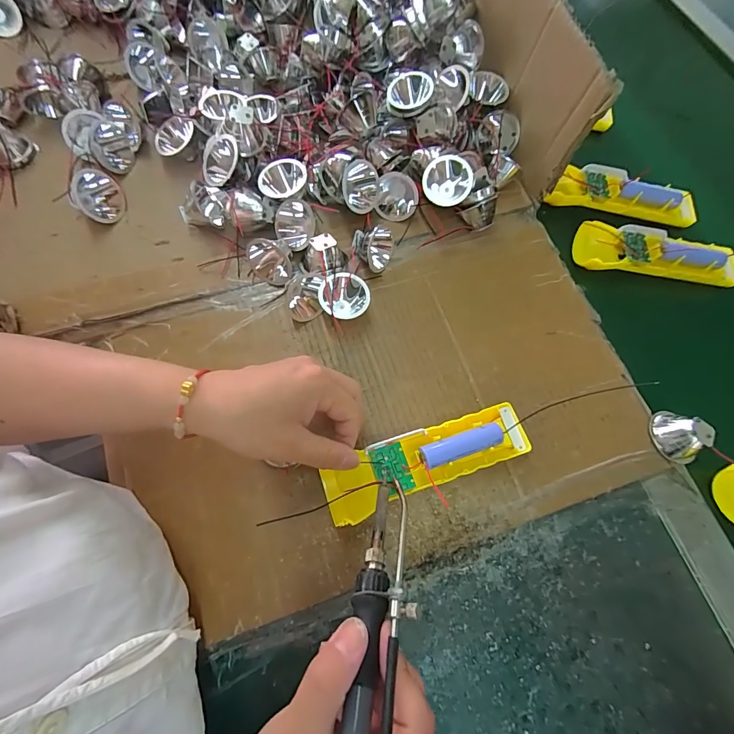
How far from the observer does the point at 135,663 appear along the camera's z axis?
0.632ft

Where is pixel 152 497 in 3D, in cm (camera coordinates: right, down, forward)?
(-16.1, 9.7, 29.2)

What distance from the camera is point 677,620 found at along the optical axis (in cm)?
27.3

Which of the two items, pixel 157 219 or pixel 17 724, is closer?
pixel 17 724

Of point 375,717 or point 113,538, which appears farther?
point 113,538

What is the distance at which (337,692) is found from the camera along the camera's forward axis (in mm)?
183

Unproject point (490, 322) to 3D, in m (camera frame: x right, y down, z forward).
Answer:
(0.112, -0.040, 0.351)

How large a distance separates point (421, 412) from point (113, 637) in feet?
0.772

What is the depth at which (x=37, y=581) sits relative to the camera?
179 mm

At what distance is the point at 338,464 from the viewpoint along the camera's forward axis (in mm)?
265

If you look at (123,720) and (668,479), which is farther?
(668,479)

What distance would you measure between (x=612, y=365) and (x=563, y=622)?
0.668 ft

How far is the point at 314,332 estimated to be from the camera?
1.137ft

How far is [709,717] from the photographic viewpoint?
25.3cm

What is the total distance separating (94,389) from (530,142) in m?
0.411

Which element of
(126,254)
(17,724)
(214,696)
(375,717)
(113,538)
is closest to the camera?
(17,724)

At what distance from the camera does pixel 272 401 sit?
23.7 centimetres

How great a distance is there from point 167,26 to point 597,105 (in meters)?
0.426

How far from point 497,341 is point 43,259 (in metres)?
0.395

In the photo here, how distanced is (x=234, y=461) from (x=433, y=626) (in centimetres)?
19.0

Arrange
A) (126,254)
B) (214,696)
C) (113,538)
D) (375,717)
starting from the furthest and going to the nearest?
1. (126,254)
2. (214,696)
3. (113,538)
4. (375,717)

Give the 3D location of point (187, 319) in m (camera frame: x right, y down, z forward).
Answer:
(-0.157, -0.042, 0.339)

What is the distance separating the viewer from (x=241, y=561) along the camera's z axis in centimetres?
28.4
